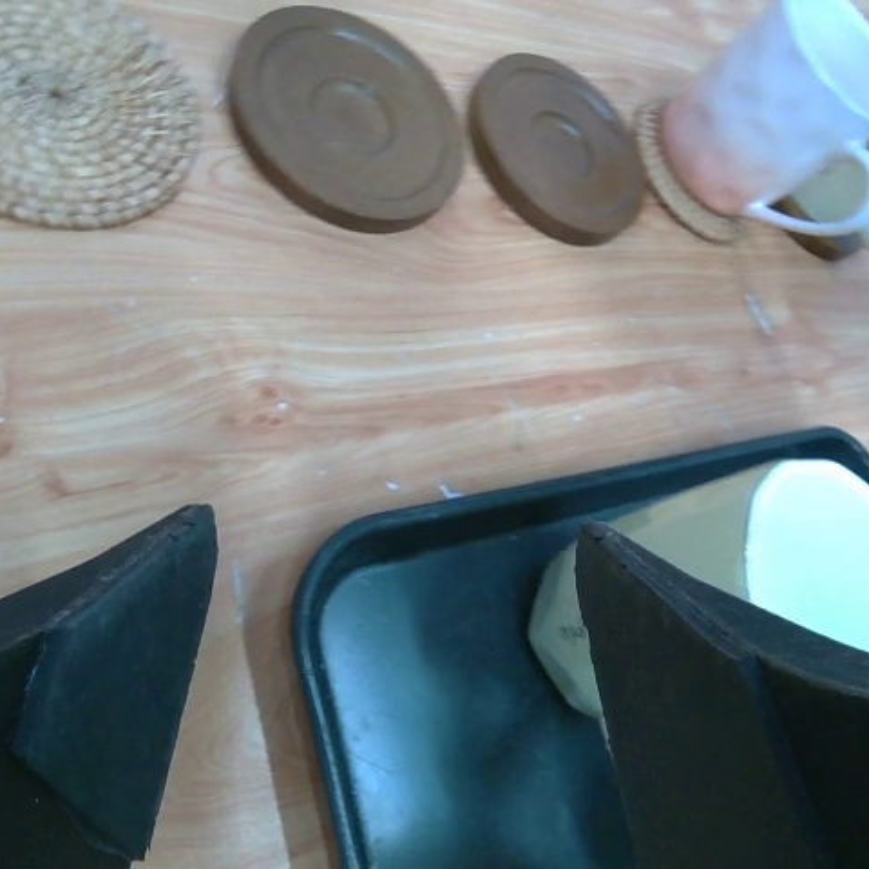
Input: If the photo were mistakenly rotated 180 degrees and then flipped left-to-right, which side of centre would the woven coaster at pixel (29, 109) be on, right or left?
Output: left
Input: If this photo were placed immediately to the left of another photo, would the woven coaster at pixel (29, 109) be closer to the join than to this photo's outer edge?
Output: no
